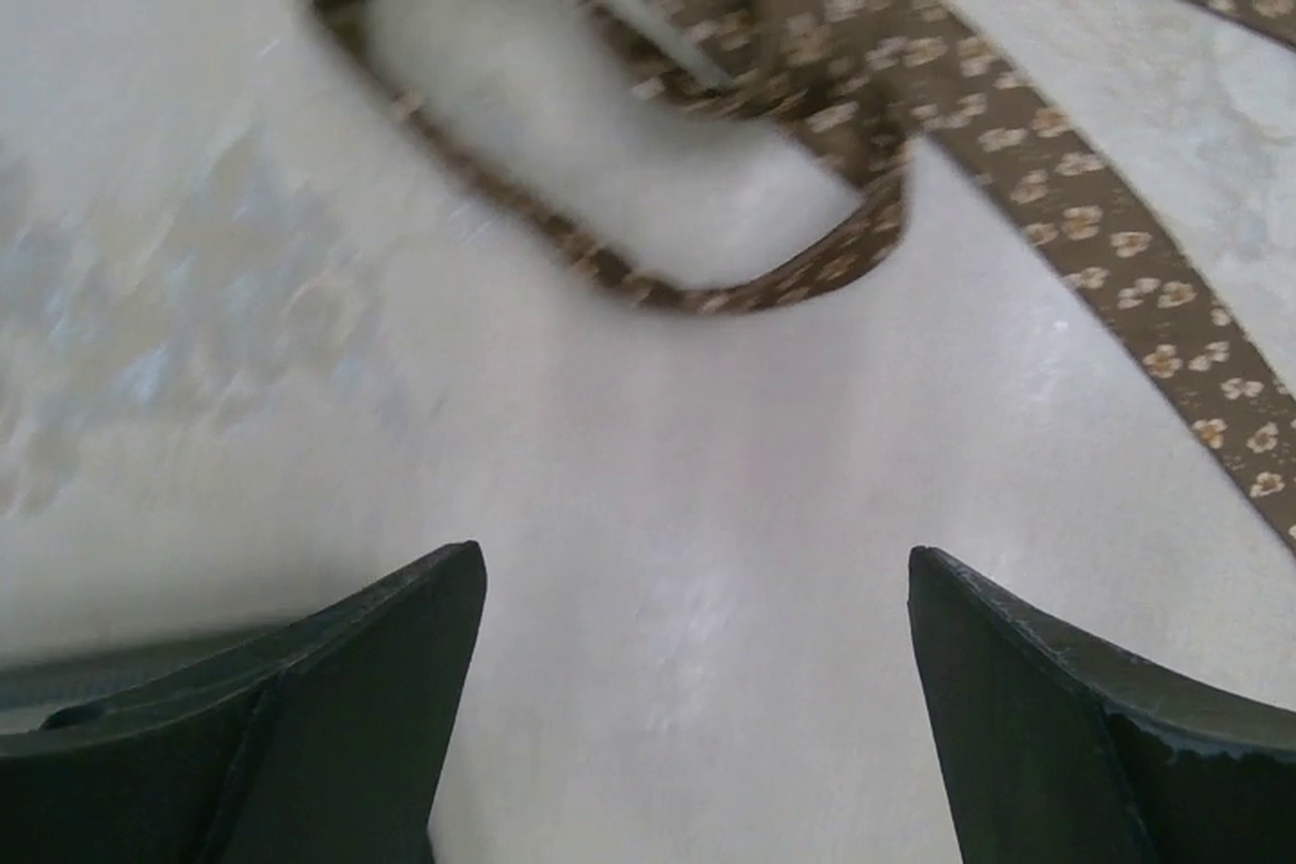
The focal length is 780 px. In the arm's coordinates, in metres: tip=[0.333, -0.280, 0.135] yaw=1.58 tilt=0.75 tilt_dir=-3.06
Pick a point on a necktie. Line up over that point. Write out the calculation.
Necktie: pixel (872, 72)
Spot straight below the gripper: (732, 475)
Error right in the picture ≈ 0.044 m
Error up in the picture ≈ 0.130 m
Picture right, in the arm's axes = (cos(yaw), sin(yaw)) = (cos(1.58), sin(1.58)) = (-0.009, 1.000)
Picture up, in the arm's axes = (-sin(yaw), cos(yaw)) = (-1.000, -0.009)
Move = error right × picture right + error up × picture up = 0.044 × (-0.009, 1.000) + 0.130 × (-1.000, -0.009) = (-0.130, 0.043) m
Target = tip + move = (0.333, -0.280) + (-0.130, 0.043) = (0.203, -0.237) m
Length of the move = √((-0.130)² + 0.043²) = 0.137 m
Lined up before the move (within 0.02 m)? 0.137 ≥ 0.02, so no
